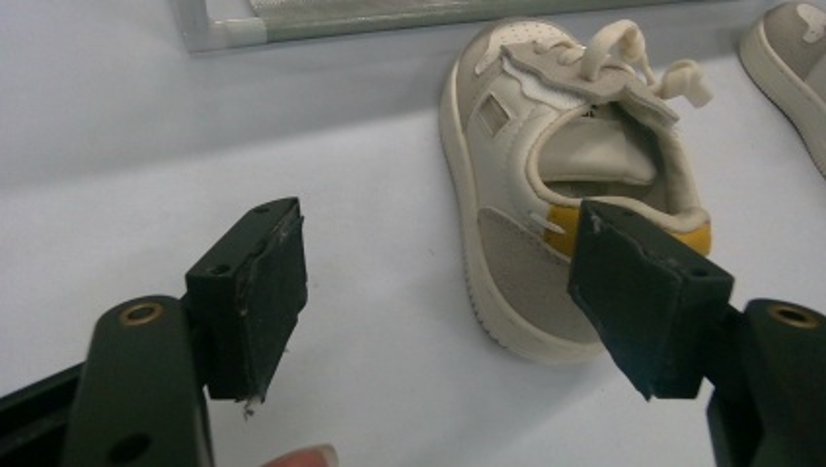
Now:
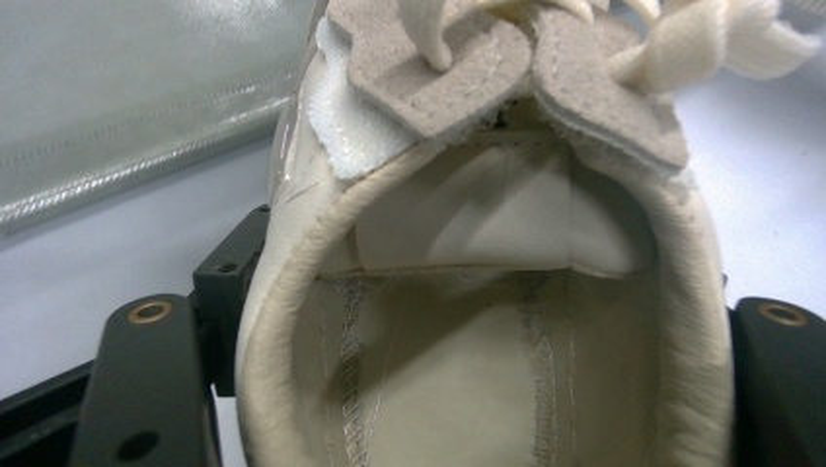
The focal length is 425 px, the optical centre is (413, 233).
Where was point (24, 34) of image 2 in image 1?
out of view
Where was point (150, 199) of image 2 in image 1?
[350, 43]
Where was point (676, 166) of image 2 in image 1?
moved
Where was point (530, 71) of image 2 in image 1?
moved
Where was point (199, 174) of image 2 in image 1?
[379, 37]
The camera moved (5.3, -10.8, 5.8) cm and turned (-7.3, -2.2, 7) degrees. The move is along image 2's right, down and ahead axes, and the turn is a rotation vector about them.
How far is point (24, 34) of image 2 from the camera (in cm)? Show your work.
Same point in image 1: out of view, so can't triangulate
Depth by eye ≈ 16.3 cm
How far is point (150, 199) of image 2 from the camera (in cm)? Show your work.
Same point in image 1: (350, 43)
Lens distortion: small
Without the rotation = (350, 43) rotated by (7.3, 2.2, -7) degrees = (335, -16)
Disparity in y = -16 - 199 = -215 px
Pixels from centre = -16 - 233 = -249 px
Depth = (focal length * move down - pixels from centre * move ahead) / disparity = (425 * (-10.8) - (-249) * 5.8) / (-215) = (-4590 - (-1444.2)) / (-215) = -3145.8 / (-215) = 14.6 cm
